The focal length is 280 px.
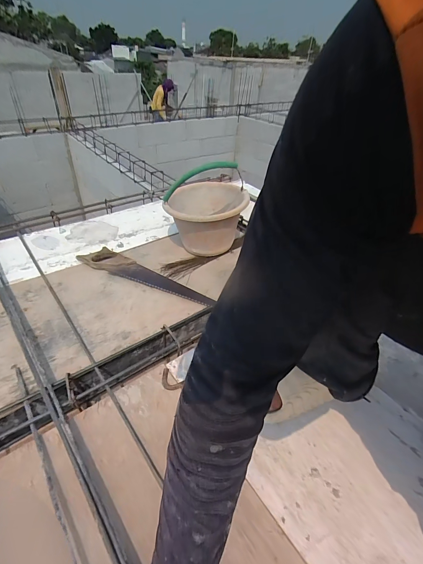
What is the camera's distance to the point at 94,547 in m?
0.371

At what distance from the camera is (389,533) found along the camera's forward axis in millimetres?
409

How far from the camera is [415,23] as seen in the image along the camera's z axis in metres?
0.123

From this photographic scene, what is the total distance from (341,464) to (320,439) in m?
0.045

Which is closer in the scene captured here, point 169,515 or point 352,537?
point 169,515

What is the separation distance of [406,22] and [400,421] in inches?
24.63

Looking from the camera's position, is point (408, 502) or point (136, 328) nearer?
point (408, 502)

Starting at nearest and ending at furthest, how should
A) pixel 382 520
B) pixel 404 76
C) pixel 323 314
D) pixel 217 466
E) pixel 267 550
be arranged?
1. pixel 404 76
2. pixel 323 314
3. pixel 217 466
4. pixel 267 550
5. pixel 382 520

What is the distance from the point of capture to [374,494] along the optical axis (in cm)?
44.3

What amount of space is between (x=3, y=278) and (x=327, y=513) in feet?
2.851

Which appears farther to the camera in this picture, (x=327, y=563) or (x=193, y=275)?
(x=193, y=275)

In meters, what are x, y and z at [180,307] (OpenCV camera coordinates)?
(-0.082, 0.065, 0.719)

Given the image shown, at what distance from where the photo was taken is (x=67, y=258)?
0.846m

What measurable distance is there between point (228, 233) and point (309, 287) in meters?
0.646

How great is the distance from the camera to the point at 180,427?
0.840ft

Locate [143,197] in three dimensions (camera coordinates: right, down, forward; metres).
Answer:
(-0.295, -0.362, 1.202)

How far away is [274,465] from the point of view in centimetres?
45.8

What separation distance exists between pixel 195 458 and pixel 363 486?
14.30 inches

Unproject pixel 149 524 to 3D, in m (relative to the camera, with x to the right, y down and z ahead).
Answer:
(-0.088, 0.338, 0.383)

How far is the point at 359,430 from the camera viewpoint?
525 mm

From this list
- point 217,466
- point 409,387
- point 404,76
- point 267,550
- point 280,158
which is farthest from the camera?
point 409,387

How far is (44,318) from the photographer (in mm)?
654

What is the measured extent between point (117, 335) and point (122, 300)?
0.112m
